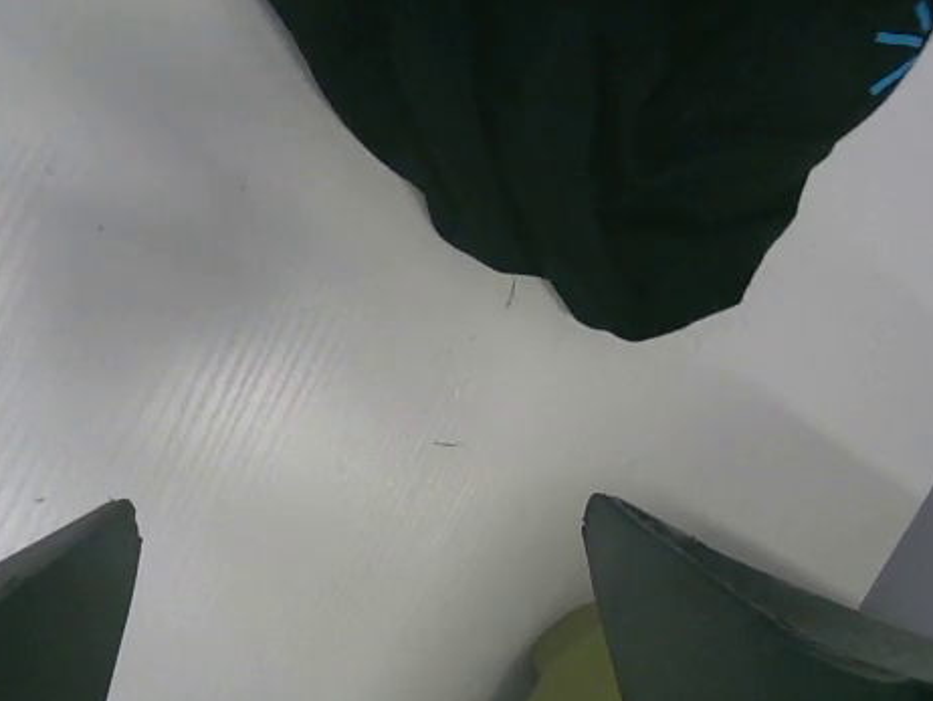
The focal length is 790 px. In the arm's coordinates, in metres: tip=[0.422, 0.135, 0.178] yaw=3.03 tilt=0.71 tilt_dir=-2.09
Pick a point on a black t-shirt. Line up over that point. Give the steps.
Black t-shirt: at (627, 99)
Where the gripper would land: (230, 365)
Gap right in the image: about 0.137 m
Gap up in the image: about 0.094 m
Image right, in the arm's axes = (cos(yaw), sin(yaw)) = (cos(3.03), sin(3.03)) = (-0.994, 0.111)
Image up, in the arm's axes = (-sin(yaw), cos(yaw)) = (-0.111, -0.994)
Move = gap right * image right + gap up * image up = 0.137 * (-0.994, 0.111) + 0.094 * (-0.111, -0.994) = (-0.147, -0.078) m
Goal = tip + move = (0.422, 0.135) + (-0.147, -0.078) = (0.275, 0.057) m
Length of the move = sqrt((-0.147)^2 + (-0.078)^2) = 0.166 m
Lined up before the move (within 0.02 m)? 0.166 >= 0.02, so no
